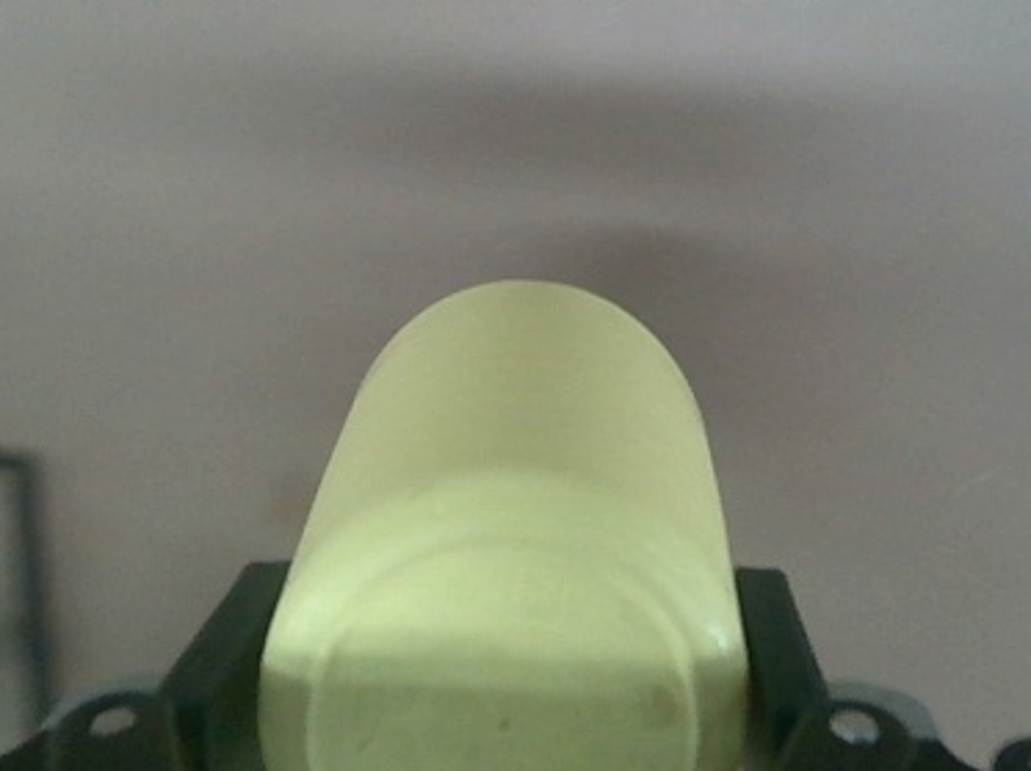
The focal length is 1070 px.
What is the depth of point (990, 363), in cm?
36.1
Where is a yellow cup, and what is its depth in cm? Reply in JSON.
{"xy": [504, 667], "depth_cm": 11.9}
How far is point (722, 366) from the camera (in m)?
0.37
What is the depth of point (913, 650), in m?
0.39
